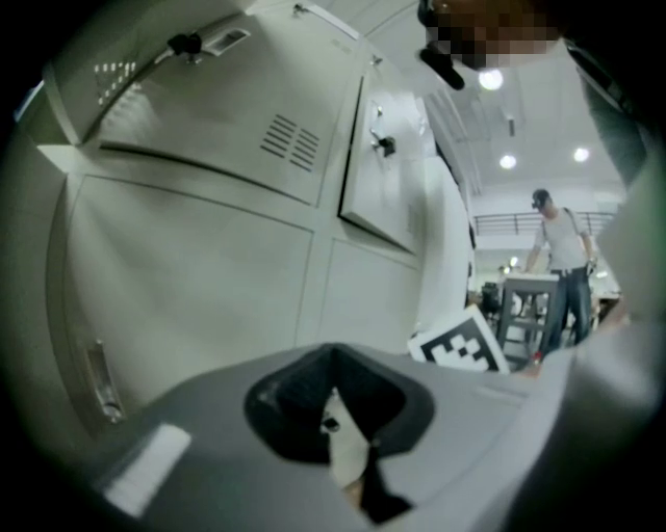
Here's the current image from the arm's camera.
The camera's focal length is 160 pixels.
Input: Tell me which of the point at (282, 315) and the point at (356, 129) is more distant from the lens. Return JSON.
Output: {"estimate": "point at (356, 129)"}
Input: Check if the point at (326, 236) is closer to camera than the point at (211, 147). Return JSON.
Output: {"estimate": false}
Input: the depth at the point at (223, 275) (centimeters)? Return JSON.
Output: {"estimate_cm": 12.3}
